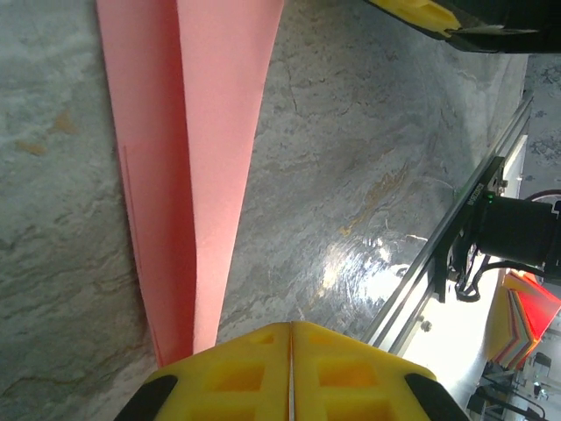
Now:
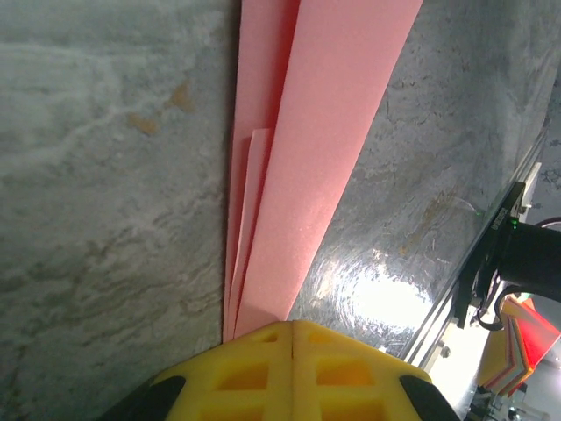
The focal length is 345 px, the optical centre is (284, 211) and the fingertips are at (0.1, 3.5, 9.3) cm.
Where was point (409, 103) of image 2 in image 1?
[323, 98]
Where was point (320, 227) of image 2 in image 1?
[232, 217]
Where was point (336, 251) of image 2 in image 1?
[258, 236]
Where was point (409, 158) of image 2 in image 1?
[334, 146]
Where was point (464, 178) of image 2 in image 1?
[415, 158]
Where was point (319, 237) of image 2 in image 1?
[234, 225]
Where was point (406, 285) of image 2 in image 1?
[358, 263]
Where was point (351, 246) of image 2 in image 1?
[275, 230]
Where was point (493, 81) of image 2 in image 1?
[434, 64]
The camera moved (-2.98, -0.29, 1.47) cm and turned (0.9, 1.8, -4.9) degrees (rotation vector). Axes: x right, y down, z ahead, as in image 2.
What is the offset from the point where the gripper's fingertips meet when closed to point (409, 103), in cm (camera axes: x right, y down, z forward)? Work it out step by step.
Same point in image 1: (323, 98)
Lens distortion: small
Without the rotation = (323, 98) rotated by (-0.9, -1.8, 4.9) degrees = (321, 108)
Shift in x = 321 − 409 = -88 px
Pixels from centre = 321 − 284 = 37 px
Depth = (focal length × move right − pixels from centre × move ahead) ÷ shift = (345 × (-2.98) − 37 × 1.47) ÷ (-88) = (-1028.1 − 54.39) ÷ (-88) = -1082.49 ÷ (-88) = 12.3 cm
Right of the camera = (x − centre x) × depth ÷ focal length = (409 − 284) × 12.3 ÷ 345 = 4.5 cm
Down from the camera = (y − centre y) × depth ÷ focal length = (103 − 211) × 12.3 ÷ 345 = -3.9 cm
Offset = (right, down, depth) − fingertips = (4.5, -3.9, 12.3) − (0.1, 3.5, 9.3) = (4.4, -7.4, 3.0) cm
Would the fingertips close on that exact spot? no
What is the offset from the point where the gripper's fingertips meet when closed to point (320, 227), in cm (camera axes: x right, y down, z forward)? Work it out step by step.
Same point in image 1: (232, 217)
Lens distortion: small
Without the rotation = (232, 217) rotated by (-0.9, -1.8, 4.9) degrees = (220, 218)
Shift in x = 220 − 320 = -100 px
Pixels from centre = 220 − 284 = -64 px
Depth = (focal length × move right − pixels from centre × move ahead) ÷ shift = (345 × (-2.98) − (-64) × 1.47) ÷ (-100) = (-1028.1 − (-94.08)) ÷ (-100) = -934.02 ÷ (-100) = 9.3 cm
Right of the camera = (x − centre x) × depth ÷ focal length = (320 − 284) × 9.3 ÷ 345 = 1.0 cm
Down from the camera = (y − centre y) × depth ÷ focal length = (227 − 211) × 9.3 ÷ 345 = 0.4 cm
Offset = (right, down, depth) − fingertips = (1.0, 0.4, 9.3) − (0.1, 3.5, 9.3) = (0.9, -3.1, 0.0) cm
Would the fingertips close on that exact spot? no
